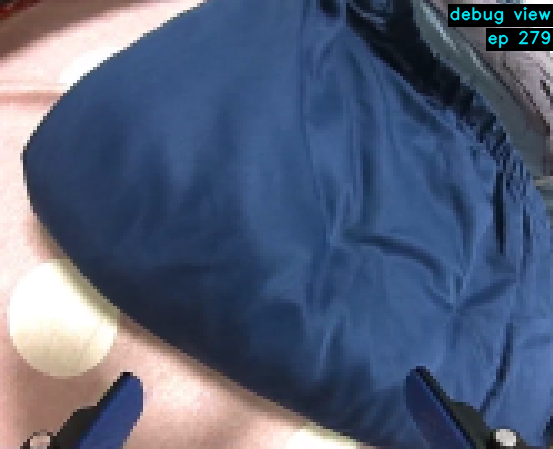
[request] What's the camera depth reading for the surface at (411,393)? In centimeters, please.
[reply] 9.2
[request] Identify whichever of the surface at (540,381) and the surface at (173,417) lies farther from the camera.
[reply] surface at (540,381)
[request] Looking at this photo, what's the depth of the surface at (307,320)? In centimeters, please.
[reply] 13.8
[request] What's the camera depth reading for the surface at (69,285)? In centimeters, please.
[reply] 16.9
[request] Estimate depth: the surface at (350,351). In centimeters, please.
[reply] 14.4
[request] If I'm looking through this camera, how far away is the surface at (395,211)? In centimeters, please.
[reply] 17.2
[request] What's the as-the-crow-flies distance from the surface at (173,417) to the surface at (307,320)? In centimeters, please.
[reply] 11.4
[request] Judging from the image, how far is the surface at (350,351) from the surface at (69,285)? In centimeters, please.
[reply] 16.7
